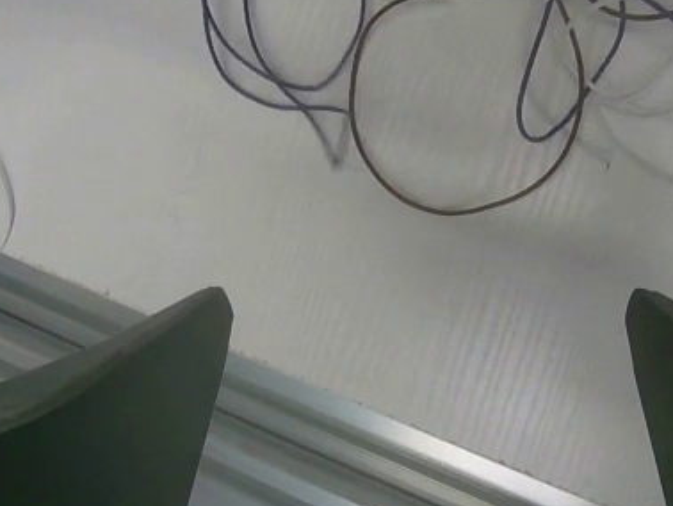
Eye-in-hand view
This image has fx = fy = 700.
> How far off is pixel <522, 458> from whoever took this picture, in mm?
273 millimeters
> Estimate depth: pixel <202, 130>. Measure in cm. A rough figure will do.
31 centimeters
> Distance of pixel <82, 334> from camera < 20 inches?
yes
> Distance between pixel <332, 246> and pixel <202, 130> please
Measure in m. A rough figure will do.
0.08 meters
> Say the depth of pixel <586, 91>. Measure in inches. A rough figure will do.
10 inches
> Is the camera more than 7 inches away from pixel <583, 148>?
yes
